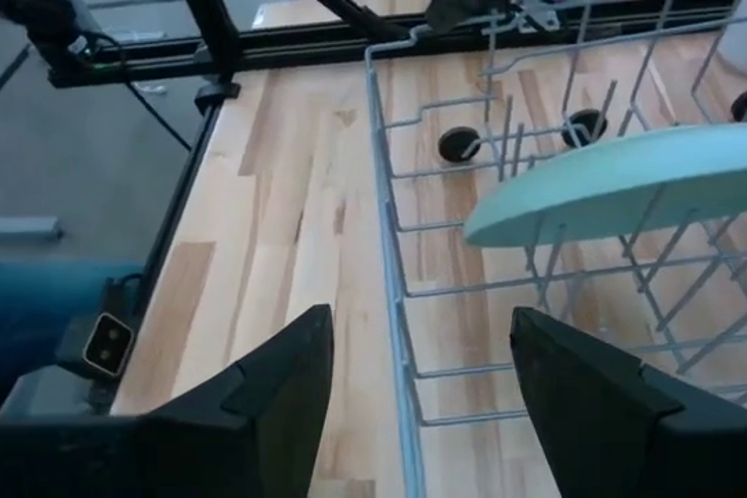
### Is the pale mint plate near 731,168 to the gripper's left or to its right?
Relative to my fingers, the pale mint plate near 731,168 is on my right.

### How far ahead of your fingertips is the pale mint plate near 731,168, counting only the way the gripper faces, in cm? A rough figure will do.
Depth-wise, along the approach, the pale mint plate near 731,168 lies in front of the fingers by 8 cm.

